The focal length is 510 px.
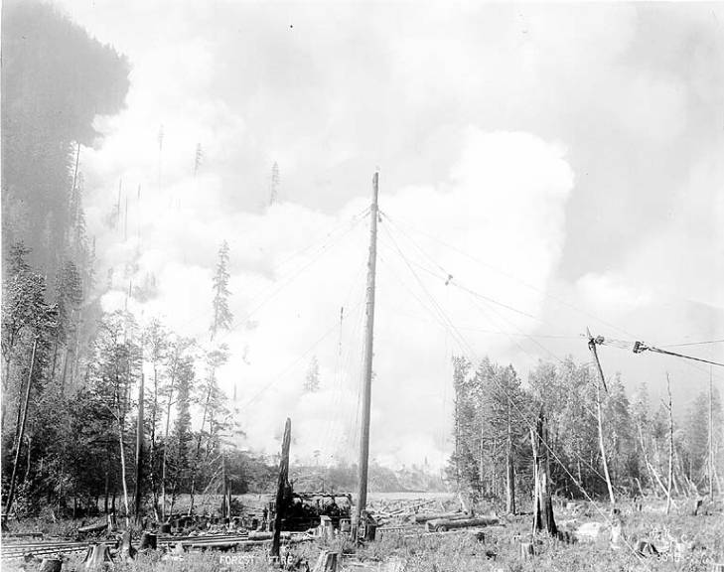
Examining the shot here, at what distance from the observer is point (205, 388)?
28266 millimetres

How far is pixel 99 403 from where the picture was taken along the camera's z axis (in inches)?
878

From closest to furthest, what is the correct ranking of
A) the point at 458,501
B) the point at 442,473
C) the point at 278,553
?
the point at 278,553, the point at 458,501, the point at 442,473

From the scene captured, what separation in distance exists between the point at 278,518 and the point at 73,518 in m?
14.7

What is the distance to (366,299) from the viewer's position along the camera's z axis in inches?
611

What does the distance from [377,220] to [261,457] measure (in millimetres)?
31104

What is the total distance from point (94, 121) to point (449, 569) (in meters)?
20.4

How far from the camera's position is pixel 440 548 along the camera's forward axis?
15109mm

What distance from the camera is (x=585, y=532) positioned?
64.6 feet

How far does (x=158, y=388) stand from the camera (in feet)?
86.9

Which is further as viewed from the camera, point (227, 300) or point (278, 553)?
point (227, 300)

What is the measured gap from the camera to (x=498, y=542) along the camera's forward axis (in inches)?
673

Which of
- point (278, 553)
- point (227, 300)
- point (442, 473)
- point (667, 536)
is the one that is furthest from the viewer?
point (442, 473)

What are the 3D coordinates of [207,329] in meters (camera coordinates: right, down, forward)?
(-8.89, 2.48, 29.52)

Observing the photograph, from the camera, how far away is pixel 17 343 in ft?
52.4

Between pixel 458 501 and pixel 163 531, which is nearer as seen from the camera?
pixel 163 531

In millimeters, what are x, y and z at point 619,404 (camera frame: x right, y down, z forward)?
(23576, 10878, 47156)

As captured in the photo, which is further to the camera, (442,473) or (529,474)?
(442,473)

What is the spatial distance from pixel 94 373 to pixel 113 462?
5709mm

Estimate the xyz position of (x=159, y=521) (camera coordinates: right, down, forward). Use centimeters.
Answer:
(-963, 1121, 2445)

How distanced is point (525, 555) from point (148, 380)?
19746 mm

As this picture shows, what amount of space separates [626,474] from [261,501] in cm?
3406

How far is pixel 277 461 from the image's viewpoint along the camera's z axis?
42.8 meters
